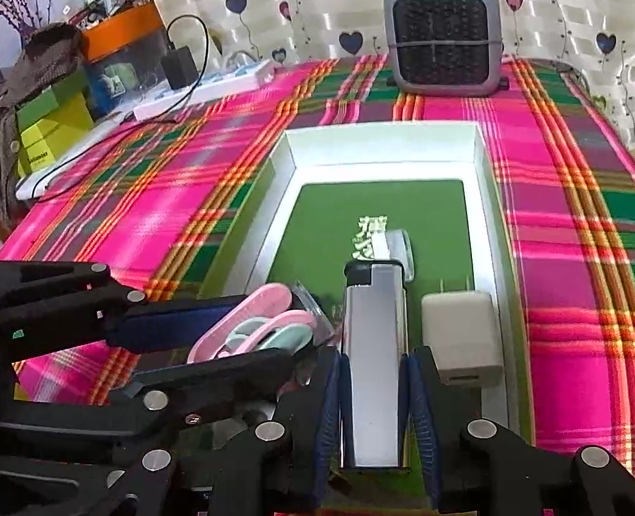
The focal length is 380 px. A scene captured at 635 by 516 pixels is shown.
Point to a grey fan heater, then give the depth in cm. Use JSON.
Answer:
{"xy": [441, 37], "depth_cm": 31.0}

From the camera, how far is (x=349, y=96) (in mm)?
407

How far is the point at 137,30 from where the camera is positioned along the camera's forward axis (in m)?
0.667

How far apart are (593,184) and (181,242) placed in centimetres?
31.4

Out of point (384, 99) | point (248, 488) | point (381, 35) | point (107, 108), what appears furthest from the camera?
point (107, 108)

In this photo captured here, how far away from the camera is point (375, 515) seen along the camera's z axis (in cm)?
12.1

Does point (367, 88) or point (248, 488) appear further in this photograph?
point (367, 88)

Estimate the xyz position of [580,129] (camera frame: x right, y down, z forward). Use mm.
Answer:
(239, -122, 270)

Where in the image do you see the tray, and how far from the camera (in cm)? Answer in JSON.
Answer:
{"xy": [381, 128], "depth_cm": 25.9}

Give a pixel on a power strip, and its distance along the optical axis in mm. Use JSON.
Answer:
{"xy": [209, 83], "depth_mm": 527}

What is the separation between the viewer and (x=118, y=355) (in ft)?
0.705

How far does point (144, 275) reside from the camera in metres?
0.264

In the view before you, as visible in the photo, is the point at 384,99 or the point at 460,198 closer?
the point at 460,198

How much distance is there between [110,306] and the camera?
0.409 feet

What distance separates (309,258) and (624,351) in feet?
0.600

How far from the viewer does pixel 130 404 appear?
90mm

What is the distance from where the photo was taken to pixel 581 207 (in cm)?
20.4

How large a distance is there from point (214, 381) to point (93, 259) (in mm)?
264

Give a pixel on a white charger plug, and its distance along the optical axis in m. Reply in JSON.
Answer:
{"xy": [460, 337], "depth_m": 0.142}

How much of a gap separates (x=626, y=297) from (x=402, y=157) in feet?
0.605

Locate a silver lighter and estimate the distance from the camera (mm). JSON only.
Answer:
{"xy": [372, 343], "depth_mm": 123}

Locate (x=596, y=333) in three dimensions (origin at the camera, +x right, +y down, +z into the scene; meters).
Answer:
(0.133, 0.037, 0.142)
